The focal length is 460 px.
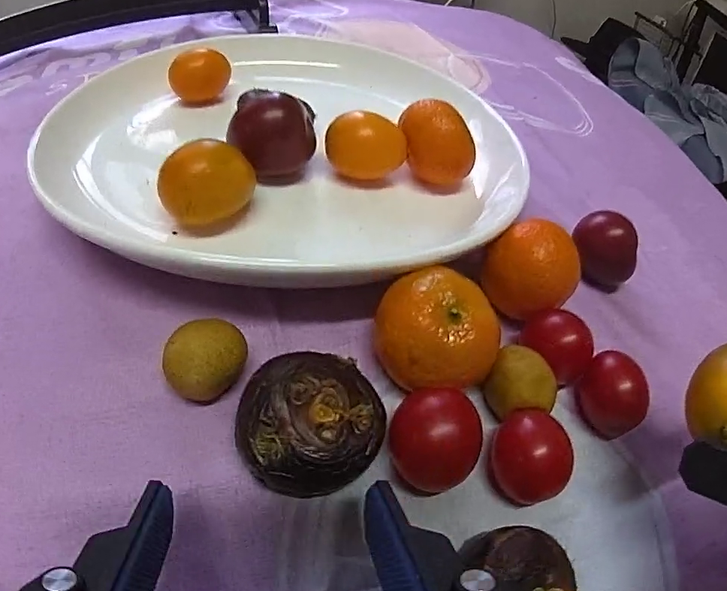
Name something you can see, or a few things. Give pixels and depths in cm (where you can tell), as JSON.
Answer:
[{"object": "dark brown water chestnut", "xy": [312, 422]}, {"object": "white plate", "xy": [493, 215], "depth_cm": 18.9}]

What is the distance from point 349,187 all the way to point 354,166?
14mm

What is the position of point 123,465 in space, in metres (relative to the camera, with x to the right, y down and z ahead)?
(-0.074, 0.052, 0.122)

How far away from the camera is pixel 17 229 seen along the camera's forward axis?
0.178m

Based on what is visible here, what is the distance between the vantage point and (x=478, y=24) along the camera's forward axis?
1.684 ft

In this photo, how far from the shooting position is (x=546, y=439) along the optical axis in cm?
13.5

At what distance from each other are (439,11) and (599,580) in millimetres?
607

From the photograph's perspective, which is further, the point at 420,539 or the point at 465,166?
the point at 465,166

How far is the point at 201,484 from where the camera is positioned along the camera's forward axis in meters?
0.124

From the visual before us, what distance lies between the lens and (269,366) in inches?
5.30

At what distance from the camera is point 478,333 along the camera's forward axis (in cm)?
14.6

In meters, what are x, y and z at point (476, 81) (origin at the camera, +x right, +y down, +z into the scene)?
(0.107, -0.192, 0.375)

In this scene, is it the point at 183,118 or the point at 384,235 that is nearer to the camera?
the point at 384,235

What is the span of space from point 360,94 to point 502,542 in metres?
0.280

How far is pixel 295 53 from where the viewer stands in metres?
0.304

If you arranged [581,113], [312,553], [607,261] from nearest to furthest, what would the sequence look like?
[312,553] → [607,261] → [581,113]

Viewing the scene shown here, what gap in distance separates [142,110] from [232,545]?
0.254m

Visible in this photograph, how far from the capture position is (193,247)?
179 millimetres
